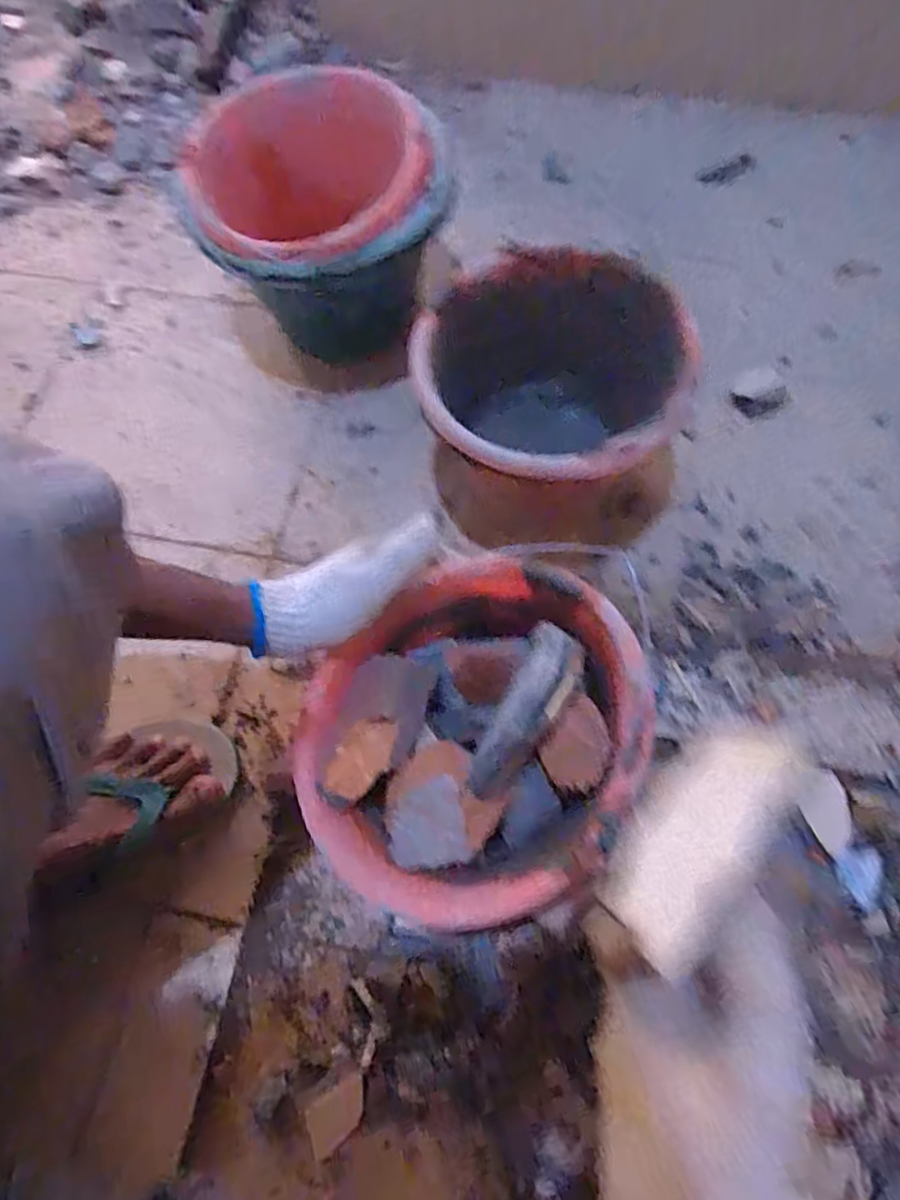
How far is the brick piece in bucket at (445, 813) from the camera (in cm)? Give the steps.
Endpoints: (434, 739), (434, 870)
Physical span: about 9.3 cm
Span in pixels = 870 - 739 = 131 px
Focal length: about 650 px
Distance from the camera = focal length * physical span / span in pixels = 650 * 9.3 / 131 = 46.1 cm
